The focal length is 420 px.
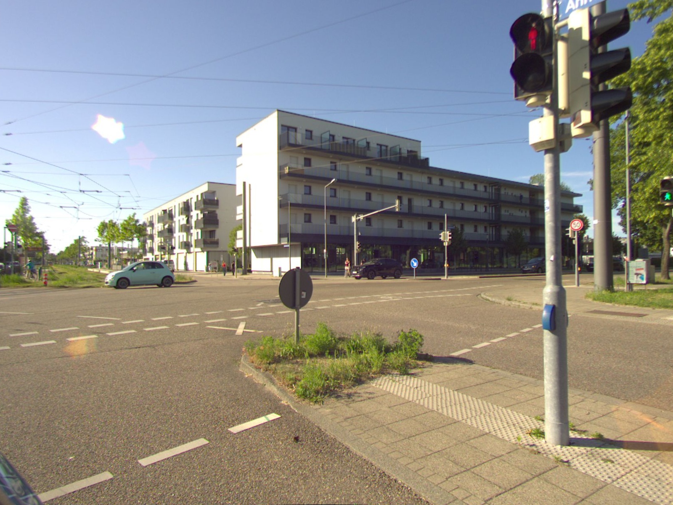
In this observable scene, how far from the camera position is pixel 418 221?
52.9 metres

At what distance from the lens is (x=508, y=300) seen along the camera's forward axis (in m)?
13.3

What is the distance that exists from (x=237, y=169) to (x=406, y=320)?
4513 cm

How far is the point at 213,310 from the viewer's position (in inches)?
442

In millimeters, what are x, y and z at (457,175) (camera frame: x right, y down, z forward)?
(15941, -9899, 55903)

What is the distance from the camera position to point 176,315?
1047 centimetres

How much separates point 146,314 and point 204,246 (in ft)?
175

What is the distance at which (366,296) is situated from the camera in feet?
50.5

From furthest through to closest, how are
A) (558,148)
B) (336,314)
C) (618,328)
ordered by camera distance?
(336,314), (618,328), (558,148)

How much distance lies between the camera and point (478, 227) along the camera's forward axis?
60360mm

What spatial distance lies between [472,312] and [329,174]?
36.3 metres

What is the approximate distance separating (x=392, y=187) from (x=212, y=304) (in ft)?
125

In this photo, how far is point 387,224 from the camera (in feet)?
164

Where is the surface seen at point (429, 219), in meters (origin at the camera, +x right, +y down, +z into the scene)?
(11.84, -4.04, 54.05)

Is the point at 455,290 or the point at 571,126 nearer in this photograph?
the point at 571,126

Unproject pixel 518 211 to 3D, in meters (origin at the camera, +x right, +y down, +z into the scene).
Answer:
(28.06, -6.24, 65.44)

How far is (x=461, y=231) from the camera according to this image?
156ft

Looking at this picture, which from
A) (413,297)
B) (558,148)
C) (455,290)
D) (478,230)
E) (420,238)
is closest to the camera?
(558,148)

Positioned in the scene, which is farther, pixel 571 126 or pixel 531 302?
pixel 531 302

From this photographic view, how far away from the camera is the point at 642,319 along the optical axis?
920 cm

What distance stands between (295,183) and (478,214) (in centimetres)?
2958

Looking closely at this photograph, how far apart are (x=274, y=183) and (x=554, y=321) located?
36323 millimetres

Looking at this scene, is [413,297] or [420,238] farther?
[420,238]
